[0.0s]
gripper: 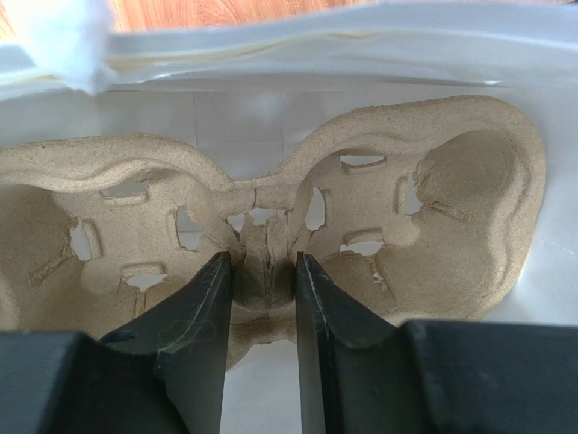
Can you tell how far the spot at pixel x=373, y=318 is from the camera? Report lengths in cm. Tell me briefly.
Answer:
8.5 cm from the camera.
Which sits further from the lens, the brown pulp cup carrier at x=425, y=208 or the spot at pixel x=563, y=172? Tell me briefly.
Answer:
The brown pulp cup carrier at x=425, y=208 is further away.
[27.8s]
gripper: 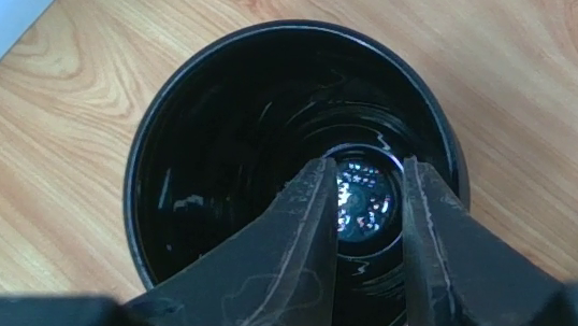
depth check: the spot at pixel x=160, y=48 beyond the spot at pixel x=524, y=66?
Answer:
yep
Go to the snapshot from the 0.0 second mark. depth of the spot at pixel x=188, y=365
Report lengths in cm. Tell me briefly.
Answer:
It's 6.4 cm away.
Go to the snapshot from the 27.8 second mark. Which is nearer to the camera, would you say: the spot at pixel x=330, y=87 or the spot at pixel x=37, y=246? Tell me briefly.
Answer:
The spot at pixel x=330, y=87 is closer to the camera.
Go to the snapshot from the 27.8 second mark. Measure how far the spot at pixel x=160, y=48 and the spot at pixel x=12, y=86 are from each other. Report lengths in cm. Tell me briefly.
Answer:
It comes to 8.1 cm.
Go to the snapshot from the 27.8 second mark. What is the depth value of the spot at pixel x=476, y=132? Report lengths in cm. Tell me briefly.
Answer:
Roughly 29.2 cm from the viewpoint.
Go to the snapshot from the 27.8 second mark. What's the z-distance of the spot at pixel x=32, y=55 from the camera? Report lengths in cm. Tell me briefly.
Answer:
Roughly 36.1 cm.
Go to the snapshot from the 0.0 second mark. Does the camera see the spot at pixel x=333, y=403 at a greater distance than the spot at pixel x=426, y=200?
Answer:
nope
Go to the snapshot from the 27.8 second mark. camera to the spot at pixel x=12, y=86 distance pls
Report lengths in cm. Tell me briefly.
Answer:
Its depth is about 36.3 cm.
